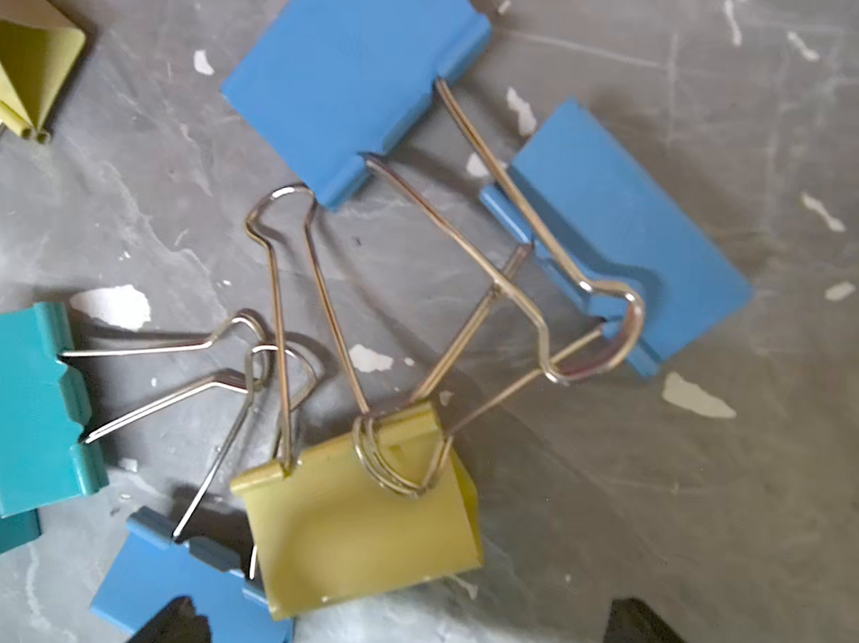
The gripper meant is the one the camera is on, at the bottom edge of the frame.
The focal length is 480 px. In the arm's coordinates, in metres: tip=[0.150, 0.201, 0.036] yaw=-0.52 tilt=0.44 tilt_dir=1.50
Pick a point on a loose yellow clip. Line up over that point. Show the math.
Loose yellow clip: pixel (356, 523)
Spot straight below the gripper: (409, 593)
Offset right in the picture: about -0.012 m
Offset up in the picture: about 0.014 m
Picture right, in the arm's axes = (cos(yaw), sin(yaw)) = (cos(-0.52), sin(-0.52)) = (0.868, -0.497)
Picture up, in the arm's axes = (-sin(yaw), cos(yaw)) = (0.497, 0.868)
Move = offset right * picture right + offset up * picture up = -0.012 * (0.868, -0.497) + 0.014 * (0.497, 0.868) = (-0.003, 0.018) m
Goal = tip + move = (0.150, 0.201) + (-0.003, 0.018) = (0.147, 0.219) m
Distance to move = sqrt((-0.003)^2 + 0.018^2) = 0.018 m
Already lined up (within 0.02 m)? 0.018 < 0.02, so yes
